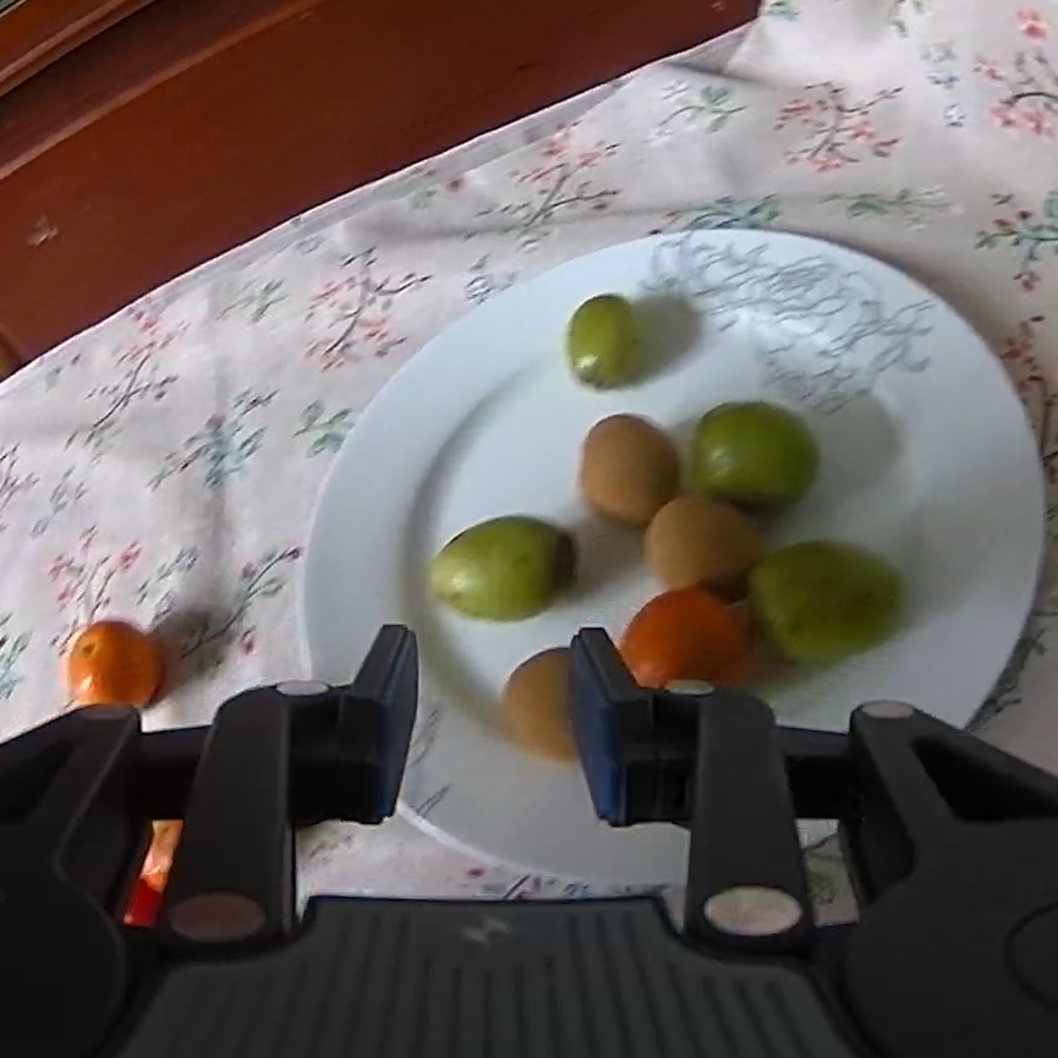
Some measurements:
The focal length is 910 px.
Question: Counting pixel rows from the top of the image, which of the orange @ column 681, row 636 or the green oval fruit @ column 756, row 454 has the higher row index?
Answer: the orange

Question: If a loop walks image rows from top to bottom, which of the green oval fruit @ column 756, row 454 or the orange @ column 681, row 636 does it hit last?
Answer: the orange

